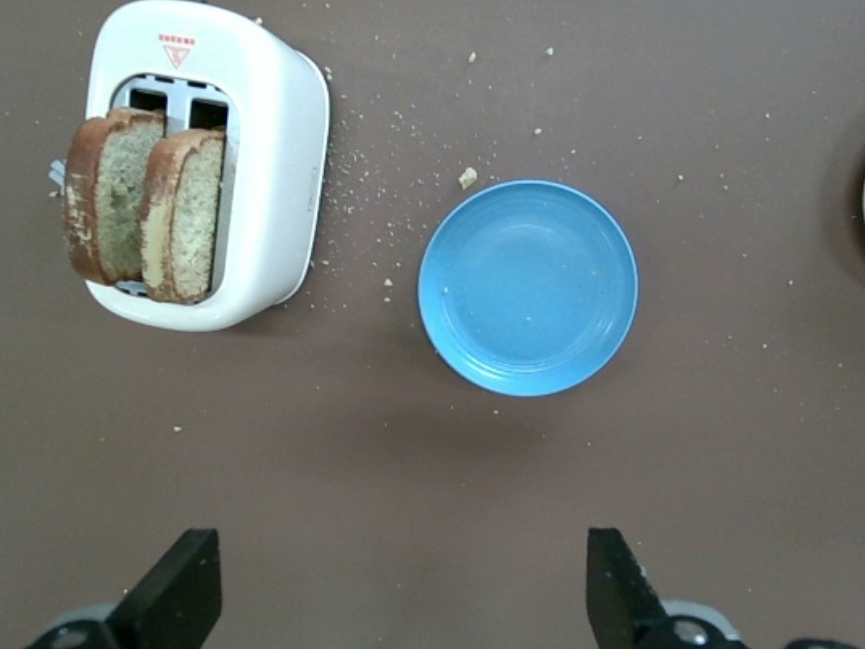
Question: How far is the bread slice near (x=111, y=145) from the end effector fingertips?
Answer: 31.0 cm

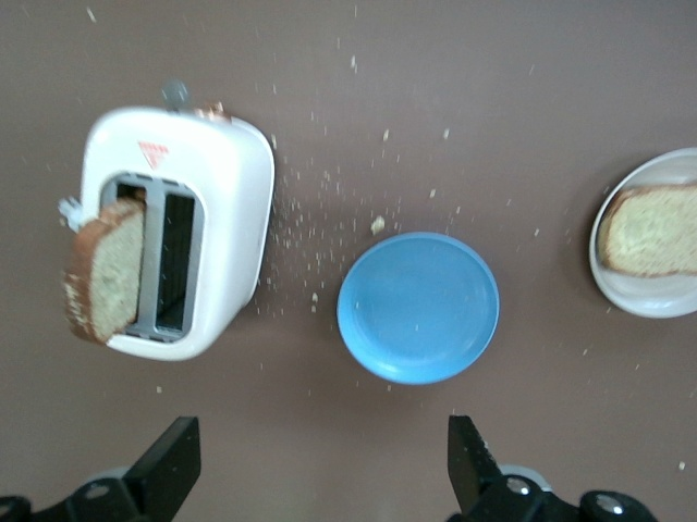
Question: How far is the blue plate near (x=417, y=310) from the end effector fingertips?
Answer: 38.6 cm

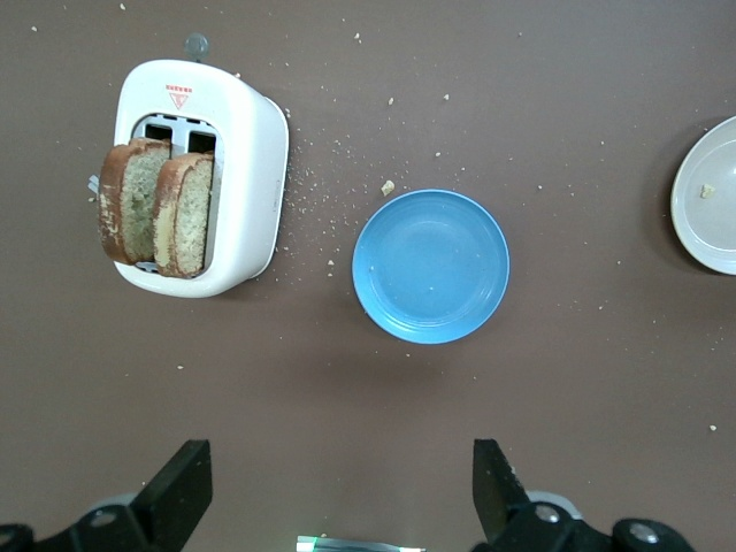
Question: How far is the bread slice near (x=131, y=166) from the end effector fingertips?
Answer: 30.8 cm

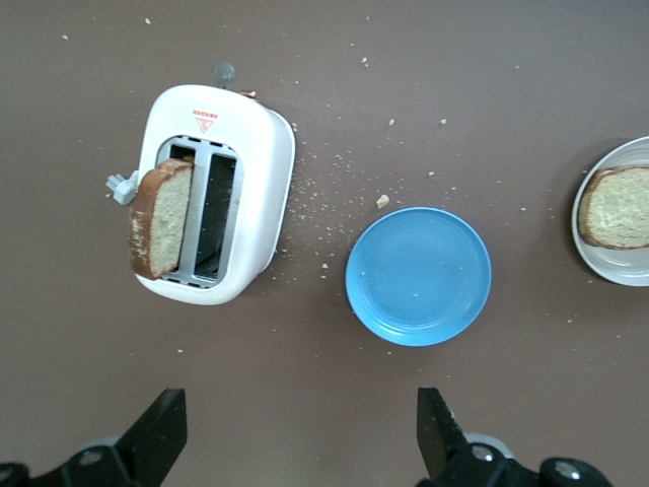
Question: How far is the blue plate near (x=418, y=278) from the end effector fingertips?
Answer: 41.8 cm

